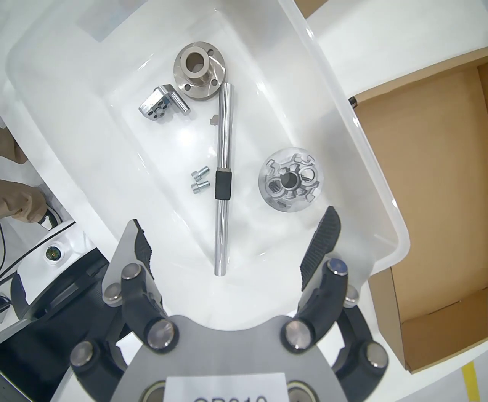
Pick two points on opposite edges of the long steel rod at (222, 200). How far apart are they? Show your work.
Physical span ≈ 24.0 cm
Endpoints: (220, 276), (226, 82)
Span in the image = √((226 − 220)² + (276 − 82)²) = 194 px
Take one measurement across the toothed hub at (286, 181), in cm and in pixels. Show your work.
Physical span ≈ 5.5 cm
Endpoints: (262, 195), (317, 165)
Span in the image = √((317 − 262)² + (195 − 165)²) = 63 px
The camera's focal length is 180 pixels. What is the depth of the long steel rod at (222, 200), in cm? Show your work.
Depth = focal length × physical span / span in the image = 180 × 24.0 / 194 = 22.3 cm
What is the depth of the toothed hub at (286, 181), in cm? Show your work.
Depth = focal length × physical span / span in the image = 180 × 5.5 / 63 = 15.7 cm
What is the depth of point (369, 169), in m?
0.139
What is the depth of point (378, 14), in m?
0.177
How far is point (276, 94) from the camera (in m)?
0.202
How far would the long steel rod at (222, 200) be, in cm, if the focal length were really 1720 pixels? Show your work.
Depth = focal length × physical span / span in the image = 1720 × 24.0 / 194 = 212.8 cm
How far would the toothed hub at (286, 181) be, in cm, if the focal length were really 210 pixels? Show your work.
Depth = focal length × physical span / span in the image = 210 × 5.5 / 63 = 18.3 cm
